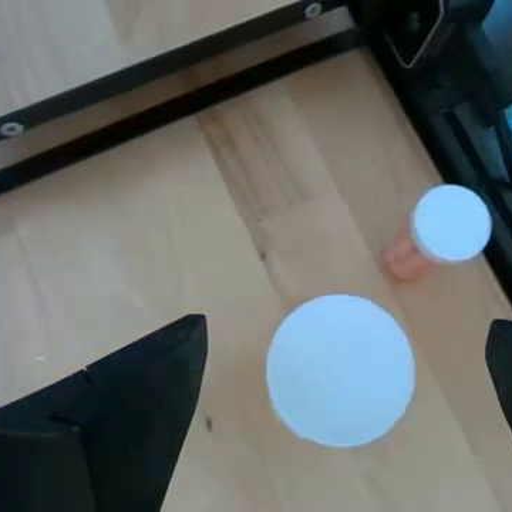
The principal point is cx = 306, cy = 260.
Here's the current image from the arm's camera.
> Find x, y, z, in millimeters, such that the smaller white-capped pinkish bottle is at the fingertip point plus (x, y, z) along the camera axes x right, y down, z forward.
(33, -28, 42)
